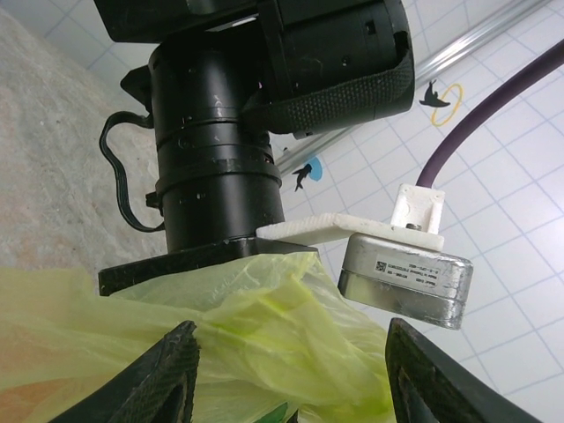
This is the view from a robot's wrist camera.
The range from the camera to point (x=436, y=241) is 115 millimeters.
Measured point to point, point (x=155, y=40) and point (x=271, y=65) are 50 millimeters apart.
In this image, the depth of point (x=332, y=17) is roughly 144 millimeters.
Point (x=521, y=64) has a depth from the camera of 697 millimeters.
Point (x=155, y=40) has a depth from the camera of 144 millimeters.
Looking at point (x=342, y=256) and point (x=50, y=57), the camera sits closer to point (x=50, y=57).
